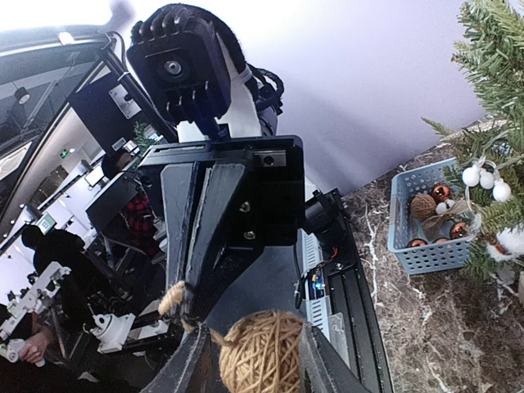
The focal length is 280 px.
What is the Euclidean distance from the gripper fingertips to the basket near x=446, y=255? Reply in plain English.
About 41.0 cm straight-line.

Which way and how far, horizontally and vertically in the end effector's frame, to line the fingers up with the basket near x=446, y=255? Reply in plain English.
It's 30.3 cm to the right and 15.5 cm down in the gripper's frame.

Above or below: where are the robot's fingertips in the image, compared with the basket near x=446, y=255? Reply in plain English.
The robot's fingertips appear below the basket near x=446, y=255 in the image.

